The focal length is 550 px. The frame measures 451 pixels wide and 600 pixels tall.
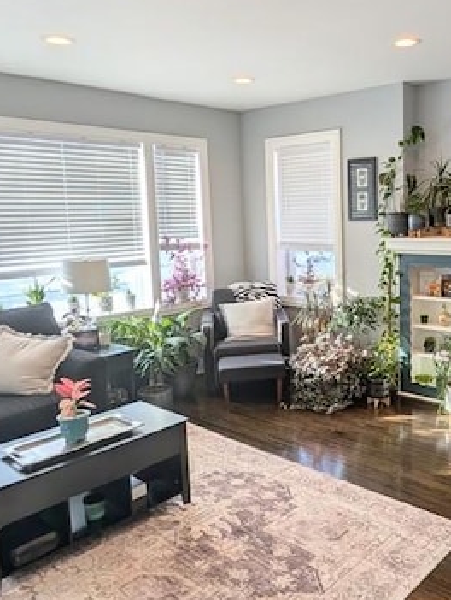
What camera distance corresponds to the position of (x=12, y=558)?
2637mm

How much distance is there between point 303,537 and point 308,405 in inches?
70.3

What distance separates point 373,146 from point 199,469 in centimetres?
277

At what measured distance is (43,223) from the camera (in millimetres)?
4499

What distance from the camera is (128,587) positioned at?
8.03ft

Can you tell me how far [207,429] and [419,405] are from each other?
1636 millimetres

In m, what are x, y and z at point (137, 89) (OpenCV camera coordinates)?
(-0.65, -1.72, 4.56)

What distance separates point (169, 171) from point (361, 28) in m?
2.58

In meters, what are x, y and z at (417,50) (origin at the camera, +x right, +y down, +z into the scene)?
(1.23, -1.59, 3.19)

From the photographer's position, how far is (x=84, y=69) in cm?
398

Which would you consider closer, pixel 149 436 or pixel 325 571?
pixel 325 571

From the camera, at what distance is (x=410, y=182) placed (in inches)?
162

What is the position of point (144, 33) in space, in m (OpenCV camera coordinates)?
(-0.41, -1.49, 3.10)

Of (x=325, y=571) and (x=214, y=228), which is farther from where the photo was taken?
(x=214, y=228)

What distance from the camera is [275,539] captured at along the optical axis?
264cm

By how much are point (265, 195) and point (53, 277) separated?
2.02m

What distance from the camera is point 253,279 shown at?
5.71m

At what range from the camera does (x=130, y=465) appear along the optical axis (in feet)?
9.17

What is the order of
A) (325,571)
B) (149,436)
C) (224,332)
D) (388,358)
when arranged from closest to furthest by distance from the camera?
(325,571) → (149,436) → (388,358) → (224,332)

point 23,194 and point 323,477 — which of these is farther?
point 23,194

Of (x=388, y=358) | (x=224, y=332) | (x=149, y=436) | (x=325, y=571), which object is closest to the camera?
(x=325, y=571)

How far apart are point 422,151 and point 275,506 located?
2884mm

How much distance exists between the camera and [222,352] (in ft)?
15.4
